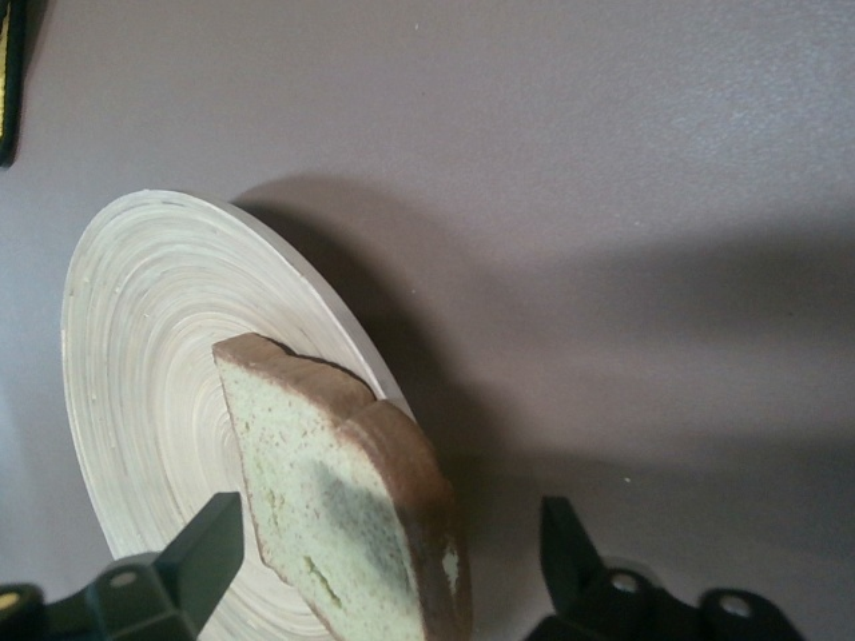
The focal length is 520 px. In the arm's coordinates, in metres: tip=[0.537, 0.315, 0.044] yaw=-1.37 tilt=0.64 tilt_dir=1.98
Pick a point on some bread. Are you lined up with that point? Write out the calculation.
Bread: pixel (354, 513)
Going straight down, the gripper lands at: (396, 510)
Error right in the image: about -0.013 m
Error up in the image: about -0.002 m
Image right, in the arm's axes = (cos(yaw), sin(yaw)) = (cos(-1.37), sin(-1.37)) = (0.199, -0.980)
Image up, in the arm's axes = (-sin(yaw), cos(yaw)) = (0.980, 0.199)
Move = error right * image right + error up * image up = -0.013 * (0.199, -0.980) + (-0.002) * (0.980, 0.199) = (-0.005, 0.012) m
New position = tip + move = (0.537, 0.315) + (-0.005, 0.012) = (0.532, 0.327) m
Length of the move = sqrt((-0.005)^2 + 0.012^2) = 0.013 m
Lined up (within 0.02 m)? 0.013 < 0.02, so yes
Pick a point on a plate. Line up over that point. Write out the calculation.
Plate: pixel (177, 273)
Going straight down, the gripper lands at: (396, 510)
Error right in the image: about -0.157 m
Error up in the image: about 0.062 m
Image right, in the arm's axes = (cos(yaw), sin(yaw)) = (cos(-1.37), sin(-1.37)) = (0.199, -0.980)
Image up, in the arm's axes = (-sin(yaw), cos(yaw)) = (0.980, 0.199)
Move = error right * image right + error up * image up = -0.157 * (0.199, -0.980) + 0.062 * (0.980, 0.199) = (0.030, 0.166) m
New position = tip + move = (0.537, 0.315) + (0.030, 0.166) = (0.567, 0.481) m
Length of the move = sqrt(0.030^2 + 0.166^2) = 0.169 m
Lined up already (within 0.02 m)? 0.169 >= 0.02, so no
